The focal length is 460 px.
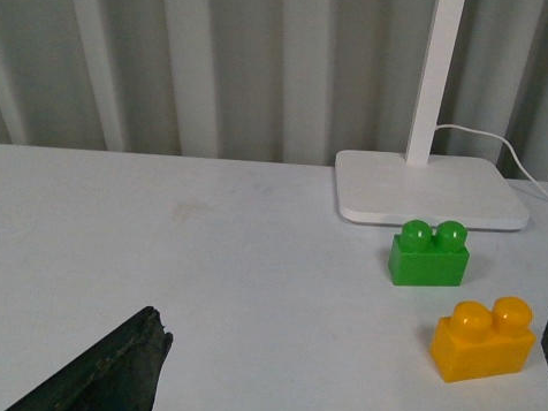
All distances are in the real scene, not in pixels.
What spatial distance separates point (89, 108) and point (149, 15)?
167mm

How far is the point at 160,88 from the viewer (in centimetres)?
66.9

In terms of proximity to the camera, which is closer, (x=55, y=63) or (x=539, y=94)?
(x=539, y=94)

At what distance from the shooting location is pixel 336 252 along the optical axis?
46.2 centimetres

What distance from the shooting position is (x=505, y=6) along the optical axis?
546mm

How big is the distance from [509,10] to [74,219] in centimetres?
55.9

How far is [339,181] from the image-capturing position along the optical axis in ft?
1.836

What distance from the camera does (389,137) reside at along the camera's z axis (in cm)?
66.6

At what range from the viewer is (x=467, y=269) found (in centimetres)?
43.7

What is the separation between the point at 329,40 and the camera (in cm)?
58.8

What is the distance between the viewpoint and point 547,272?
1.434 ft

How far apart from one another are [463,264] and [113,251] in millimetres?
335

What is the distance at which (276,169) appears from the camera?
643 millimetres

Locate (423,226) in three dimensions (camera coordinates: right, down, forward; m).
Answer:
(0.132, 0.018, 0.397)

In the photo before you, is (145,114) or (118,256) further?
(145,114)

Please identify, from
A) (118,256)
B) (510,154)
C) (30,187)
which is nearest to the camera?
(118,256)

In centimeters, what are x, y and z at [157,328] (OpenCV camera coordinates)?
(-2.4, 2.6, 9.5)

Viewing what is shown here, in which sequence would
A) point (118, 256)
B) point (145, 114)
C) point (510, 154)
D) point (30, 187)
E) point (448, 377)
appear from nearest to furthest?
point (448, 377) → point (118, 256) → point (30, 187) → point (510, 154) → point (145, 114)

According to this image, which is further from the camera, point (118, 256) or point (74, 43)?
point (74, 43)

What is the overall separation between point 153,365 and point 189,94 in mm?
593

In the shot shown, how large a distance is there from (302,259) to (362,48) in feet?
1.051

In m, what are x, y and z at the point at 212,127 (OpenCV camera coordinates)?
(-0.086, -0.109, 0.666)

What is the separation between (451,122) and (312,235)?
29.4cm
